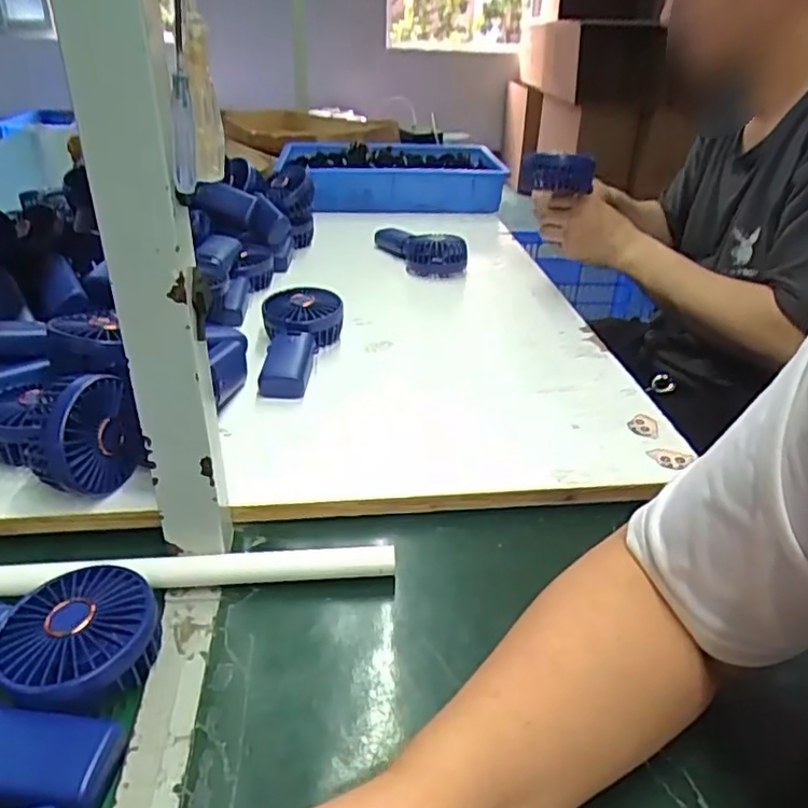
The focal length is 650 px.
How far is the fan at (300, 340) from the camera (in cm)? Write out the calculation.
Endpoints: (299, 287), (299, 399)
Actual size ≈ 12.0 cm
Size in pixels = 399 - 287 = 112 px
Depth = focal length × actual size / size in pixels = 650 × 12.0 / 112 = 69.6 cm
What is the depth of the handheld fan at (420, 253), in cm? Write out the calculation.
Endpoints: (375, 246), (467, 256)
Actual size ≈ 14.5 cm
Size in pixels = √((467 - 375)² + (256 - 246)²) = 93 px
Depth = focal length × actual size / size in pixels = 650 × 14.5 / 93 = 101.3 cm
